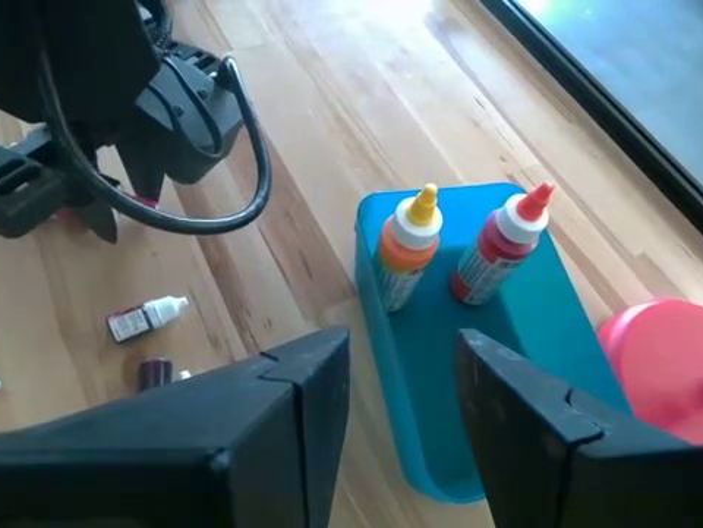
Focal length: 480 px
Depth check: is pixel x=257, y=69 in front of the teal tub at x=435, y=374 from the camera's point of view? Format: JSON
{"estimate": false}
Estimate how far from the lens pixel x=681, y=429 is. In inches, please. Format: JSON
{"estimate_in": 11.8}
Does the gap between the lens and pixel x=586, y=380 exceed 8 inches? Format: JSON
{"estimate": true}
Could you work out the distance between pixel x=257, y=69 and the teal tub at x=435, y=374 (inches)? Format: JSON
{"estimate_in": 12.5}
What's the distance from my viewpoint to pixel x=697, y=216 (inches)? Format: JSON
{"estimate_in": 16.8}
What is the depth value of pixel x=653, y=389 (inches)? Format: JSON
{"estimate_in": 12.3}
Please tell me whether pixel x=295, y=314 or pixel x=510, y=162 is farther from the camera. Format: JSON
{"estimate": "pixel x=510, y=162"}
